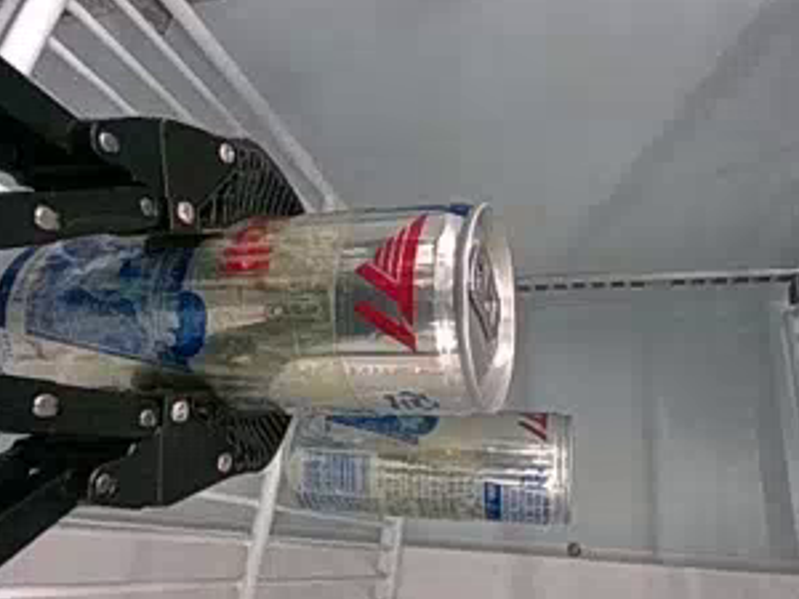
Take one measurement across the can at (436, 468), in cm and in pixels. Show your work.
Actual span ≈ 13.1 cm
Opposite edges: (286, 468), (571, 468)
Span in the image = 571 - 286 = 285 px
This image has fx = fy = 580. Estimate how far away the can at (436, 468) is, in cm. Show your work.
Distance = focal length · actual span / span in the image = 580 · 13.1 / 285 = 26.7 cm
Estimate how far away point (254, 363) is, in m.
0.135
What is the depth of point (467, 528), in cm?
41.6
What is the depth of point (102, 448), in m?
0.115
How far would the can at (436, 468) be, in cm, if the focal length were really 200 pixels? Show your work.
Distance = focal length · actual span / span in the image = 200 · 13.1 / 285 = 9.2 cm
